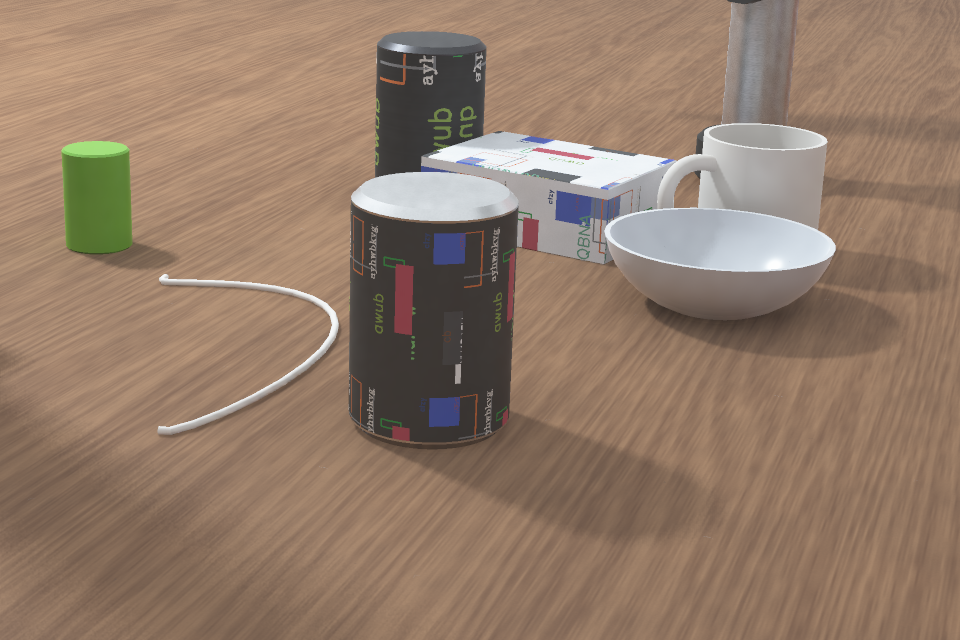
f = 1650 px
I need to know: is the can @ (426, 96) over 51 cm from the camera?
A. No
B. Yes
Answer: B. Yes
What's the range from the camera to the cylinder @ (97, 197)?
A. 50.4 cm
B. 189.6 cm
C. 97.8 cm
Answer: C. 97.8 cm
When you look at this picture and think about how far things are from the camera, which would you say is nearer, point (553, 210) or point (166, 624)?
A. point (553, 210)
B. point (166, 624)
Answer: B. point (166, 624)
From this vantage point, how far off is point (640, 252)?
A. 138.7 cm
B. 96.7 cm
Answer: B. 96.7 cm
